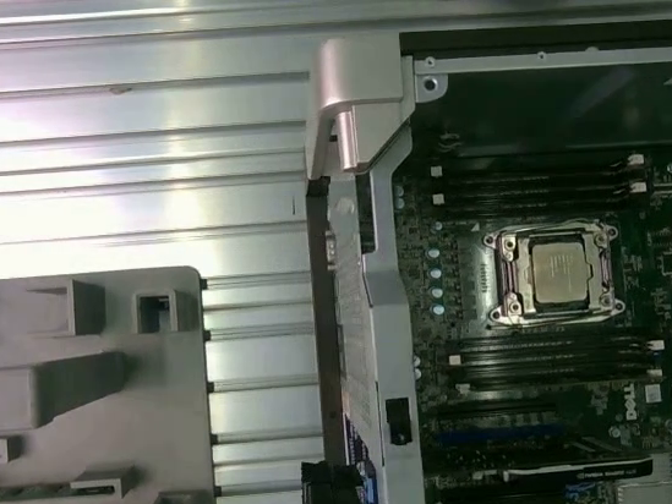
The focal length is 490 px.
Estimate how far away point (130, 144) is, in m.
0.376
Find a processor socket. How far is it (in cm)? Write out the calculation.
Location: (552, 268)
Edge pixels: (498, 278), (611, 269)
Span in the image = √((611 - 498)² + (278 - 269)²) = 113 px
Physical span ≈ 8.6 cm
Depth = focal length · physical span / span in the image = 490 · 8.6 / 113 = 37.3 cm
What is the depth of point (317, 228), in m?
0.356
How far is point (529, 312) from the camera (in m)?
0.355
